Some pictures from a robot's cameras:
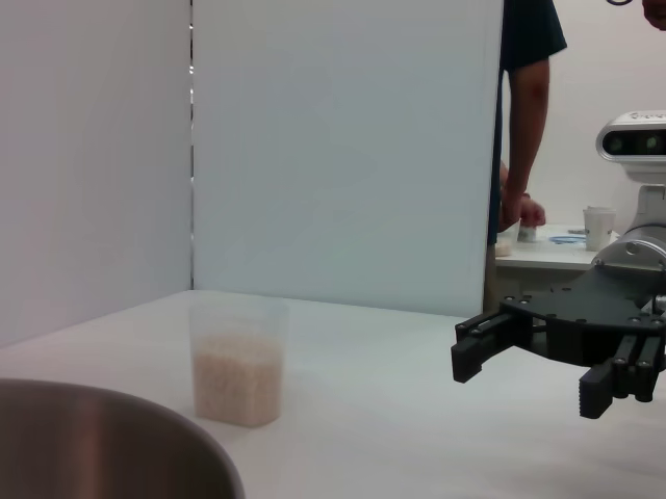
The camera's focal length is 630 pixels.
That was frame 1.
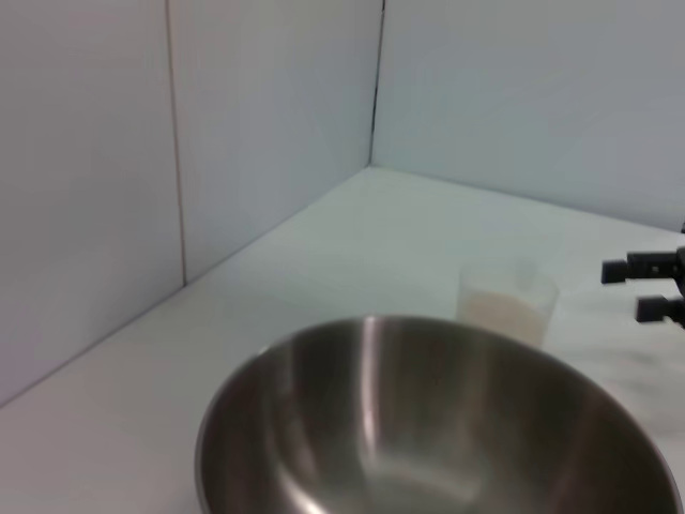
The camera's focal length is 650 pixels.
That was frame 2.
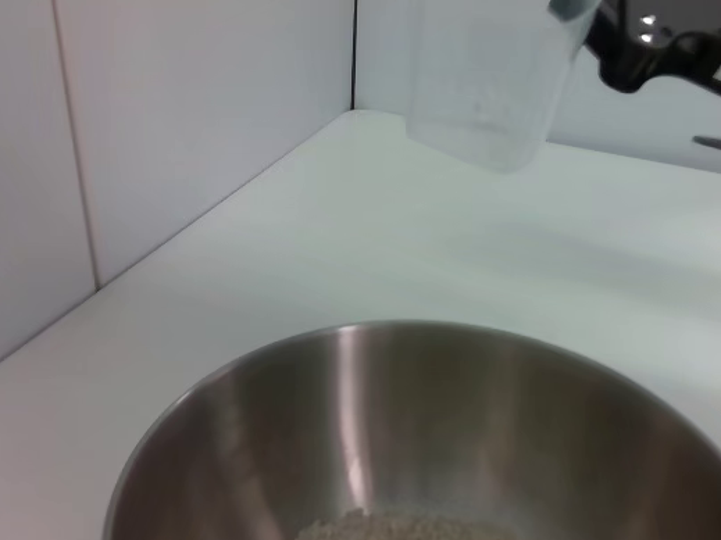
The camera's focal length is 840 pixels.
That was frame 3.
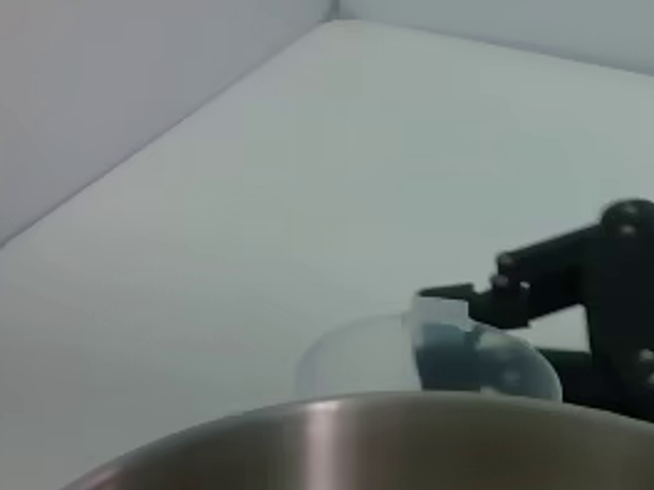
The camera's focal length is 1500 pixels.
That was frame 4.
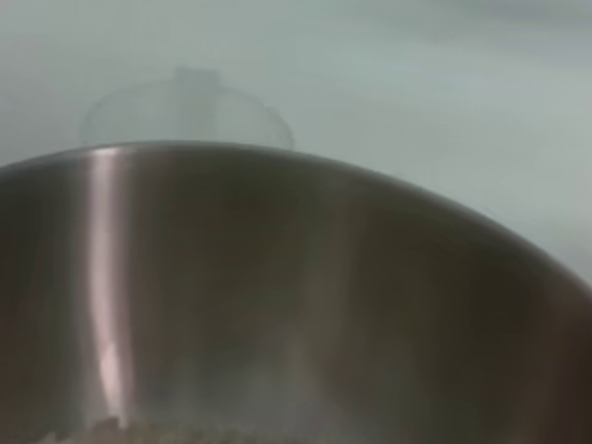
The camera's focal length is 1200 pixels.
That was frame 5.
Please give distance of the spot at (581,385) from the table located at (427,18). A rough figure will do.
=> 35 centimeters
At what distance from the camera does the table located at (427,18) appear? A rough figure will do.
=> 65 centimeters
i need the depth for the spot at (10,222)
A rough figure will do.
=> 34 centimeters
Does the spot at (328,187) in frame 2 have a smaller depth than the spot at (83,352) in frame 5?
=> no
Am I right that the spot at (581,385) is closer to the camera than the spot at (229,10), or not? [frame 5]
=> yes
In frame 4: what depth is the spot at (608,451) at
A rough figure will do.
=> 37 centimeters
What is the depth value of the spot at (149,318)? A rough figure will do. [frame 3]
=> 53 centimeters
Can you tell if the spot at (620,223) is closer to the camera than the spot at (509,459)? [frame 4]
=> no
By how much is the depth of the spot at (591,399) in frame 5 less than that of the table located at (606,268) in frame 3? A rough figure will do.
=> 27 centimeters
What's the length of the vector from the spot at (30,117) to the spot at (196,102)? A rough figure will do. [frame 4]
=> 14 centimeters
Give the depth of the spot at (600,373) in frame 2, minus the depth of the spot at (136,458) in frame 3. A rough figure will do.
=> 22 centimeters
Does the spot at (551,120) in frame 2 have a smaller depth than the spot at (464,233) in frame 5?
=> no
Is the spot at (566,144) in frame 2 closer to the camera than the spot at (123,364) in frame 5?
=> no
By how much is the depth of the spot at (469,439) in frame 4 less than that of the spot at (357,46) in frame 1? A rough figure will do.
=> 39 centimeters
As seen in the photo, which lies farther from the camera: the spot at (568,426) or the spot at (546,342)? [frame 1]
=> the spot at (568,426)
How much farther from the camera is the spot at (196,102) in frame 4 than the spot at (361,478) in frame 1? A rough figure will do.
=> 37 centimeters
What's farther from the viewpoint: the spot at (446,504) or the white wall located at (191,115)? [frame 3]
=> the white wall located at (191,115)
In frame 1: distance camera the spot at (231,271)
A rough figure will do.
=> 86 centimeters
